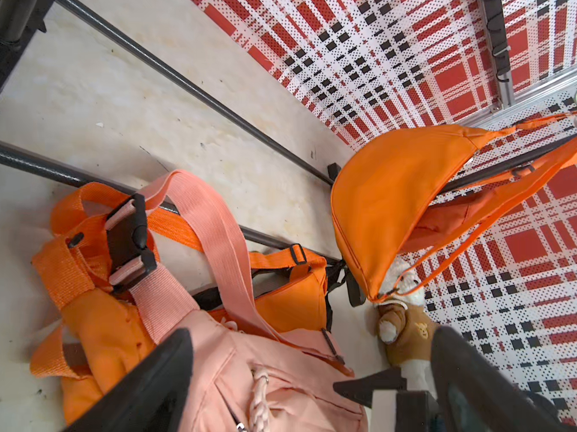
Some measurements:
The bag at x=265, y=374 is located 0.189 m from the end effector's fingertips.
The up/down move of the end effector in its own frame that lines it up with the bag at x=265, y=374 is 0.163 m down.
